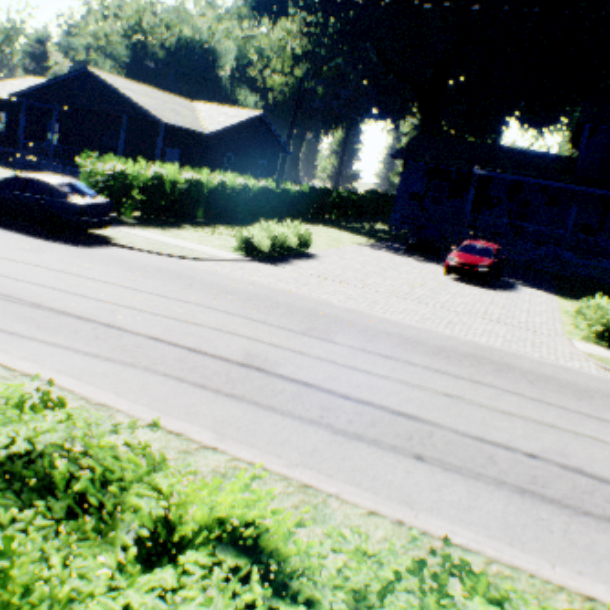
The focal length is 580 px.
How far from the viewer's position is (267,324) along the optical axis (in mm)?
12248

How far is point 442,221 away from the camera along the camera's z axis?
36148mm

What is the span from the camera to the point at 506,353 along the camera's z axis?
44.6ft

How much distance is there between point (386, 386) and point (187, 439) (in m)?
4.24

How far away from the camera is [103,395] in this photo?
7536 millimetres

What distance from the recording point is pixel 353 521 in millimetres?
5676

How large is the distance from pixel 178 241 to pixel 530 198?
22.9m

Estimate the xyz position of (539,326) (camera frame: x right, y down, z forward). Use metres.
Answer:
(7.16, 0.60, 18.00)

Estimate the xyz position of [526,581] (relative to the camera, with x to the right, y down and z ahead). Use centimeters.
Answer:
(194, 240, 530)

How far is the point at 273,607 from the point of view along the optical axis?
224cm

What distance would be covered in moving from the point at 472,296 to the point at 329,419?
14293 millimetres

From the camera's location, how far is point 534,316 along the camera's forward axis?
19.4 meters

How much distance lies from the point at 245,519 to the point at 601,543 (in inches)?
209

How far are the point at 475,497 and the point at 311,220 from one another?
36440mm

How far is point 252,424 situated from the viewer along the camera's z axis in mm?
7541

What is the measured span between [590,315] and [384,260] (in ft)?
36.4

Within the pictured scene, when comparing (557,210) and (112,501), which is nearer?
(112,501)

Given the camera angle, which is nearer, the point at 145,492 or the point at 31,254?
the point at 145,492

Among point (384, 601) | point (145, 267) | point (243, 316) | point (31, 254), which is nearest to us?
point (384, 601)

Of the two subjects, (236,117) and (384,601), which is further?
(236,117)

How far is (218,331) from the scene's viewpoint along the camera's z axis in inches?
437

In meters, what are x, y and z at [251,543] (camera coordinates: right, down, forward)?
(-0.21, 0.91, 2.32)

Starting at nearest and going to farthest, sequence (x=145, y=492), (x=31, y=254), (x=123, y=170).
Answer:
(x=145, y=492)
(x=31, y=254)
(x=123, y=170)
